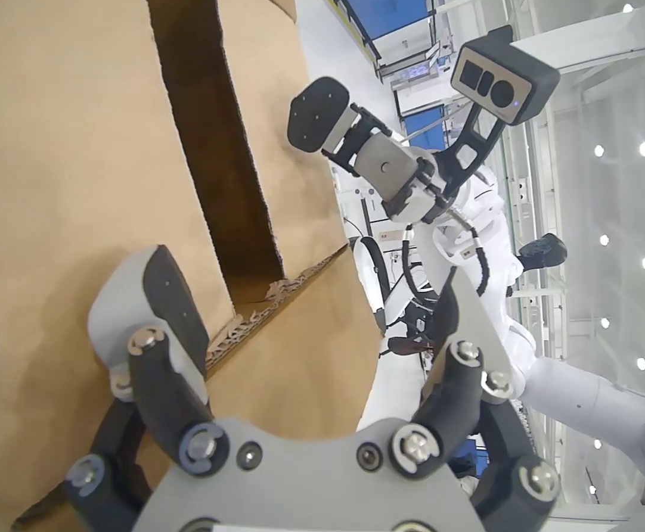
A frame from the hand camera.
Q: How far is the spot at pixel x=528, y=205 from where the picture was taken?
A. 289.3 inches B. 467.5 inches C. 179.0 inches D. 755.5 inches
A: A.
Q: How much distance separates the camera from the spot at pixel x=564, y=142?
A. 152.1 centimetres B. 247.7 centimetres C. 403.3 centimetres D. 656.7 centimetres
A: D.
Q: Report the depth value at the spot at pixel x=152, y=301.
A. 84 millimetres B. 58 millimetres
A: A.
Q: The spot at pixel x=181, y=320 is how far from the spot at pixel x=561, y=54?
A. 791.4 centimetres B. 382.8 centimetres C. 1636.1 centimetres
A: A.
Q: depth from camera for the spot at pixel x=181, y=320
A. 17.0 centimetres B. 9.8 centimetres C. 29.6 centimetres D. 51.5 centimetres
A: B.
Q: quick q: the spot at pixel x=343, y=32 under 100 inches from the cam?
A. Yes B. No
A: B.
